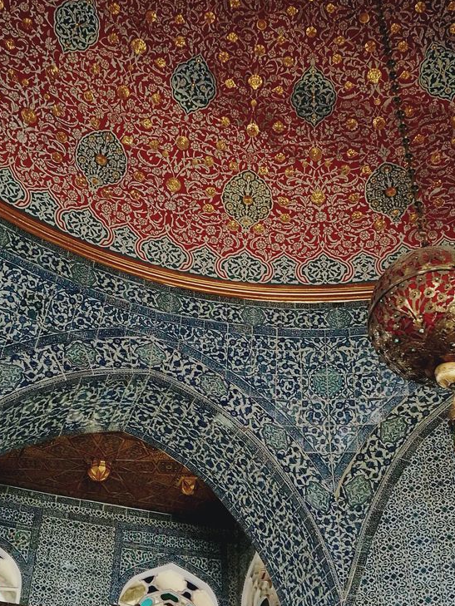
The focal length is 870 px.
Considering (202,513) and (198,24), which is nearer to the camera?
(198,24)

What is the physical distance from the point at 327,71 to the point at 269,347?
5.76ft

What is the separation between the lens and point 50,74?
5.21 meters

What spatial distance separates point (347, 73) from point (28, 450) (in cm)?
340

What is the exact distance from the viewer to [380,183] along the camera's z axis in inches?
223

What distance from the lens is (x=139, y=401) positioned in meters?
5.51

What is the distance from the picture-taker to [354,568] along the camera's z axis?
505 cm

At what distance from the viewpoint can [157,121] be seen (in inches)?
215

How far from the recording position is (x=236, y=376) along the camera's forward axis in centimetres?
550

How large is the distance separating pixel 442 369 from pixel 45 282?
9.30 feet

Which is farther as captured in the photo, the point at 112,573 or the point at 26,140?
the point at 112,573

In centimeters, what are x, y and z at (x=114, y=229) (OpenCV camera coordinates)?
(-70, -45, 550)

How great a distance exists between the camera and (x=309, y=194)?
5712 mm

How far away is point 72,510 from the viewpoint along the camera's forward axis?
21.5 ft

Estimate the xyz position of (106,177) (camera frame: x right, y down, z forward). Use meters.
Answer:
(-0.75, -0.77, 5.47)

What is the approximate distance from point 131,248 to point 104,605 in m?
2.59

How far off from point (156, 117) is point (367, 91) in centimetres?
131

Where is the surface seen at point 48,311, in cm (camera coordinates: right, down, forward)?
(-106, 5, 519)

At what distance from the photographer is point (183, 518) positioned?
6818mm

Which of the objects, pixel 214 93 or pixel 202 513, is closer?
pixel 214 93

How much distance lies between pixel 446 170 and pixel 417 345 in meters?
2.72
